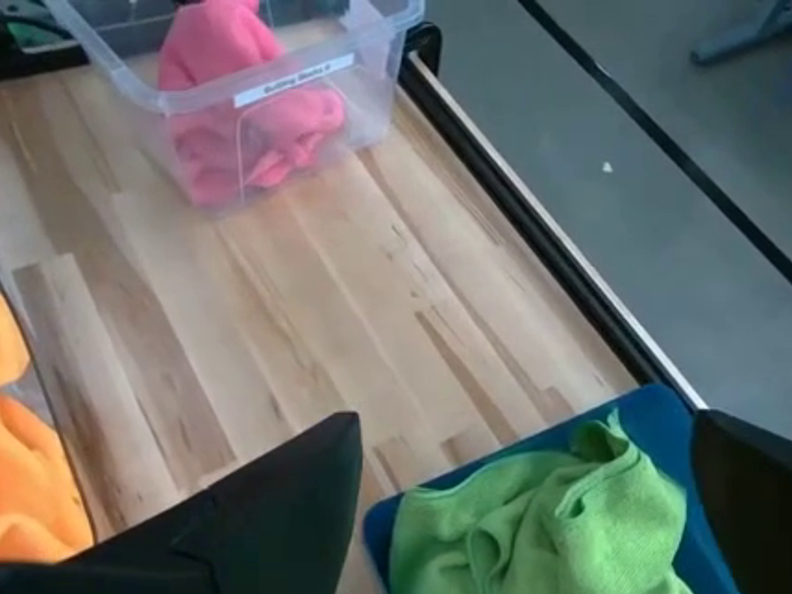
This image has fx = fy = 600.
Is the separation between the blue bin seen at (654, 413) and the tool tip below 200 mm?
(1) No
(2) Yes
1
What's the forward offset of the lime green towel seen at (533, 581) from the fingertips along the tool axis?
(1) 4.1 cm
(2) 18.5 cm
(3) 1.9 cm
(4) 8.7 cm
2
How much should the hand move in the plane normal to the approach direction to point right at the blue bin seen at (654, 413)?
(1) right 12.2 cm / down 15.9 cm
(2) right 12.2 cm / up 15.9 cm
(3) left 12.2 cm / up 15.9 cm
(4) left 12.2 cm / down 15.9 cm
1
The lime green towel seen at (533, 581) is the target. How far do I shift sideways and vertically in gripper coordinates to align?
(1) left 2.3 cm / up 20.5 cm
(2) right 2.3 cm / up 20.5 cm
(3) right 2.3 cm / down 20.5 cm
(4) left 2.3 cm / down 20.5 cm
3
